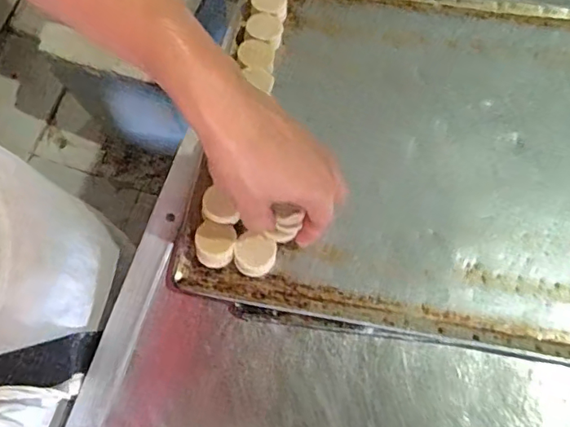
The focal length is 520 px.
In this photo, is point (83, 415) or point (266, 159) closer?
point (266, 159)

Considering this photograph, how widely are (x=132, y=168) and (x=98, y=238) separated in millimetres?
966

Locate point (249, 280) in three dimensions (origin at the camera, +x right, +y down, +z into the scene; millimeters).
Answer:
(-30, 57, 443)

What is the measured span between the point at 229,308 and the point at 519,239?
255mm

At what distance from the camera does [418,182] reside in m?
0.473

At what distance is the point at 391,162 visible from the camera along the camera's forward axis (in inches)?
18.92

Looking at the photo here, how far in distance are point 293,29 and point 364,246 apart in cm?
23.1

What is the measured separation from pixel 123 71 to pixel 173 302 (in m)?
0.682

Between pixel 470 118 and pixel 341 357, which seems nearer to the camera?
pixel 341 357

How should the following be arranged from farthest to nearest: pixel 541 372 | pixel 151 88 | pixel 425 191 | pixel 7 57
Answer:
pixel 7 57 > pixel 151 88 > pixel 425 191 > pixel 541 372

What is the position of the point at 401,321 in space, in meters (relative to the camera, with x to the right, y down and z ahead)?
(0.095, 0.088, 0.424)

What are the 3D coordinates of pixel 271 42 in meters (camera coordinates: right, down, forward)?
(-0.012, -0.161, 0.491)

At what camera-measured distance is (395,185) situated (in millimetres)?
473

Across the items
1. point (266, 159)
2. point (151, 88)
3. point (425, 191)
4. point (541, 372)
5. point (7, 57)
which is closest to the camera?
point (266, 159)

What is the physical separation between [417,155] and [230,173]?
0.214 meters

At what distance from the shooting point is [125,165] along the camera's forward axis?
141.5 centimetres

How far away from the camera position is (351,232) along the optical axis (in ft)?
1.512

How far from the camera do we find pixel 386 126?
0.491 metres

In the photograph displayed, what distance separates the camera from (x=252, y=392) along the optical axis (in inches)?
16.96

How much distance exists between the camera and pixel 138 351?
1.471 feet

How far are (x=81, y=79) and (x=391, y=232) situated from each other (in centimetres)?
103.0

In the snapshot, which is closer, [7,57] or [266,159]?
[266,159]

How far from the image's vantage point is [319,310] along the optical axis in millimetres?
431
